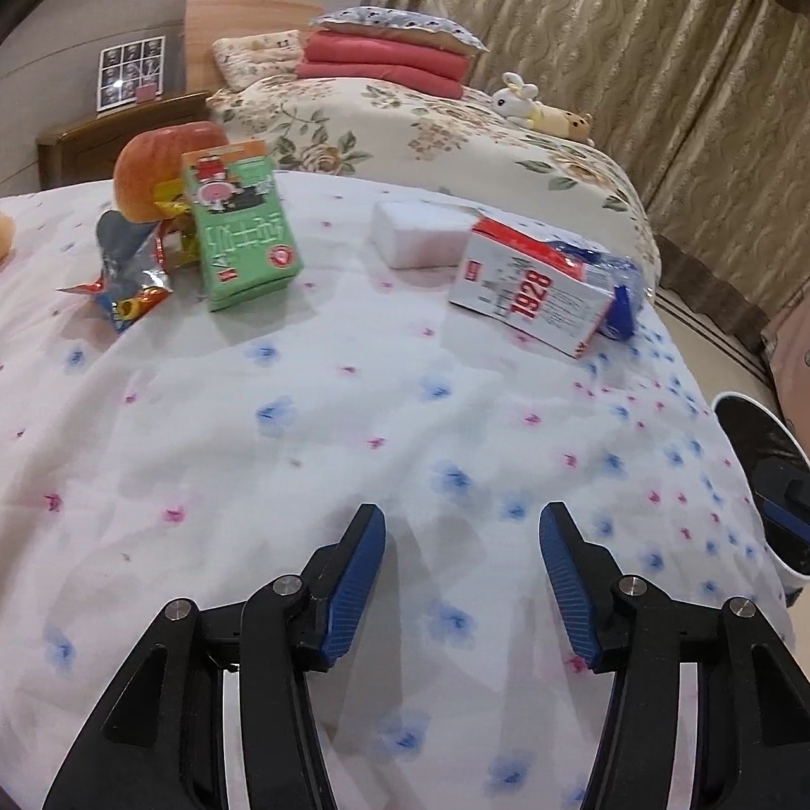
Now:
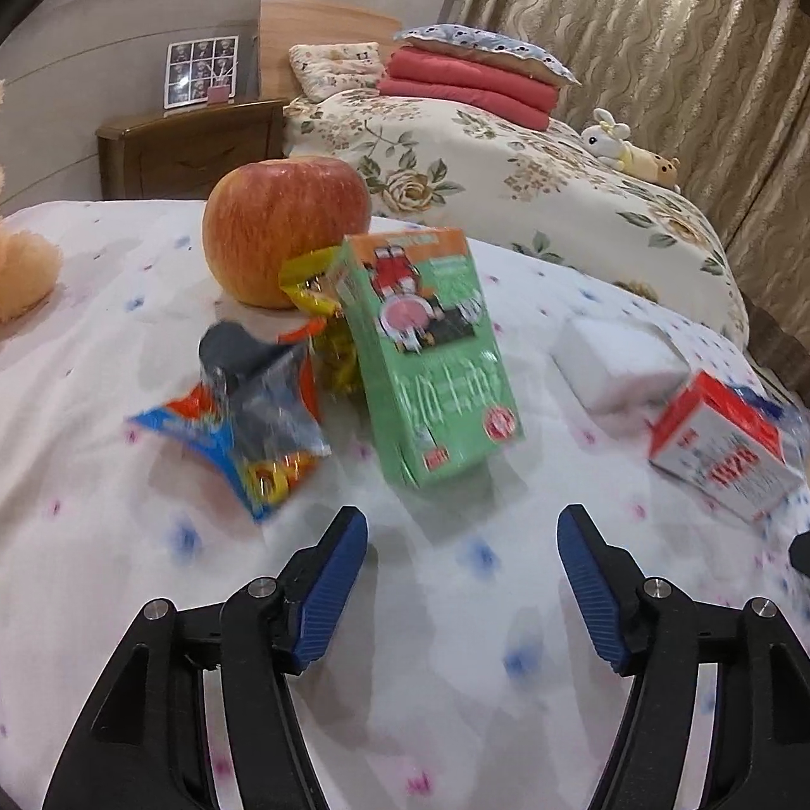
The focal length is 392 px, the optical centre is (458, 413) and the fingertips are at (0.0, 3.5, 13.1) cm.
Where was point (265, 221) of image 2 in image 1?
[149, 165]
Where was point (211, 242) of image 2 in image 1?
[117, 189]
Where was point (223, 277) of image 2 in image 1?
[126, 209]
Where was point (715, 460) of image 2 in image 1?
[511, 292]
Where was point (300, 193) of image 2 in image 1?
[171, 143]
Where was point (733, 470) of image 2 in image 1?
[534, 299]
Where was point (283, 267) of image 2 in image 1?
[156, 189]
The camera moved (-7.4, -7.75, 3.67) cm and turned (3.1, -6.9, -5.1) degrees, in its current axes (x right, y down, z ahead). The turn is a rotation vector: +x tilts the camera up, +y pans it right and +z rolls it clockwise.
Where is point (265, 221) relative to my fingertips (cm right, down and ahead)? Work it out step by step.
In image 1: (149, 165)
Lens distortion: too large to triangulate
Depth by eye ≈ 13.7 cm
Right of the camera ≈ -8.2 cm
Down from the camera ≈ -8.2 cm
From the fingertips = (right, down, depth) − fingertips = (-8.2, -8.2, 13.7) − (0.0, 3.5, 13.1) = (-8.2, -11.7, 0.6) cm
Between the fingers? no
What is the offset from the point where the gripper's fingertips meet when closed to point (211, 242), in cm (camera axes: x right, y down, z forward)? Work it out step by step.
In image 1: (117, 189)
Lens distortion: too large to triangulate
Depth by eye ≈ 14.4 cm
Right of the camera ≈ -11.6 cm
Down from the camera ≈ -8.0 cm
From the fingertips = (right, down, depth) − fingertips = (-11.6, -8.0, 14.4) − (0.0, 3.5, 13.1) = (-11.6, -11.5, 1.3) cm
Between the fingers? no
